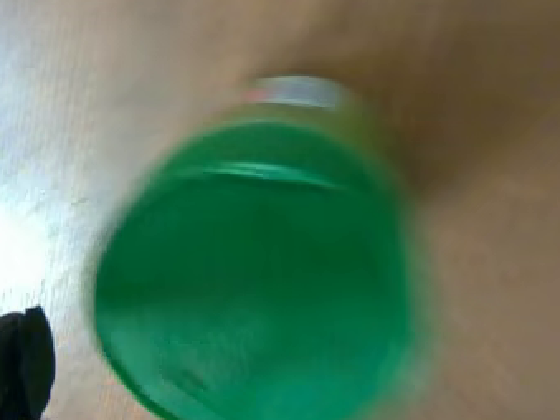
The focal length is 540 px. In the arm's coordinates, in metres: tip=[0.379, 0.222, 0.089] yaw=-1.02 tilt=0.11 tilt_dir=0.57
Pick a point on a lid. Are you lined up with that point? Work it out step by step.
Lid: pixel (251, 278)
Where the gripper would land: (303, 323)
Offset right in the picture ≈ -0.010 m
Offset up in the picture ≈ 0.009 m
Picture right, in the arm's axes = (cos(yaw), sin(yaw)) = (cos(-1.02), sin(-1.02)) = (0.523, -0.852)
Picture up, in the arm's axes = (-sin(yaw), cos(yaw)) = (0.852, 0.523)
Move = offset right × picture right + offset up × picture up = -0.010 × (0.523, -0.852) + 0.009 × (0.852, 0.523) = (0.002, 0.013) m
New position = tip + move = (0.379, 0.222) + (0.002, 0.013) = (0.381, 0.235) m
Distance to move = √(0.002² + 0.013²) = 0.013 m
Lined up (within 0.02 m)? 0.013 < 0.02, so yes
